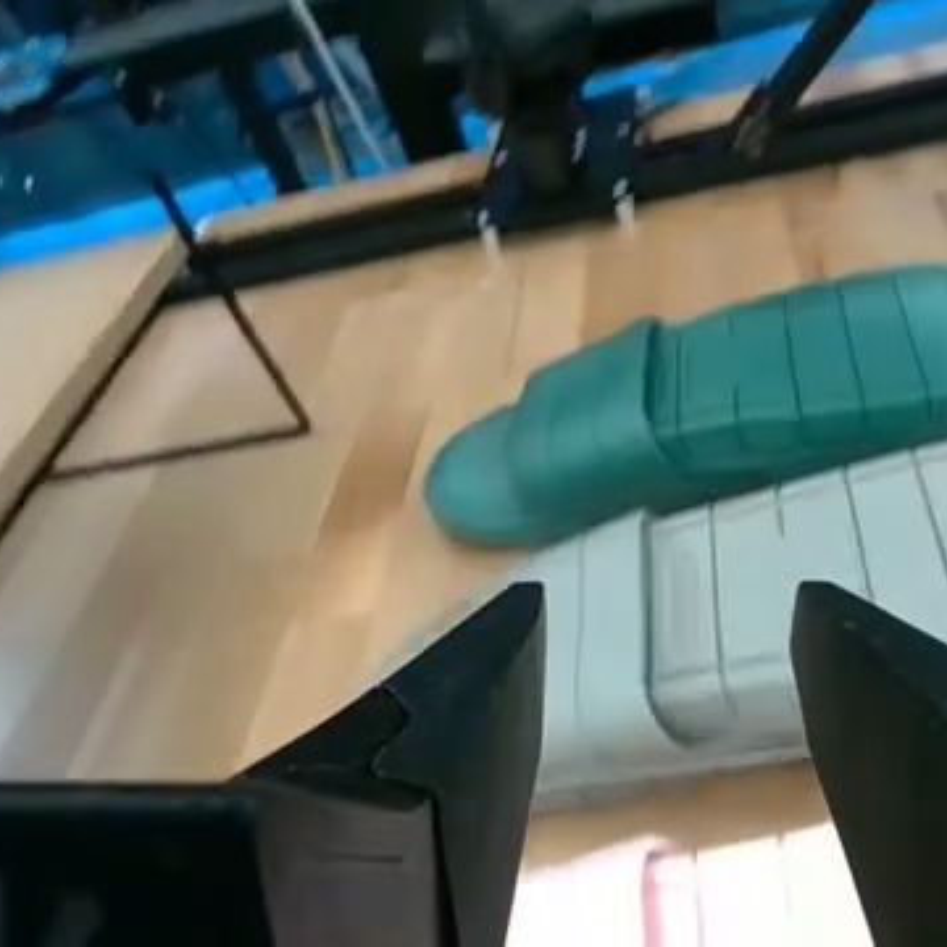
How far ahead of the fingertips, along the gripper's axis, is the grey slide near column 911, row 580?
A: 0.092 m
B: 0.163 m
B
does the tool need to go right to center on the grey slide near column 911, row 580
A: No
B: Yes
B
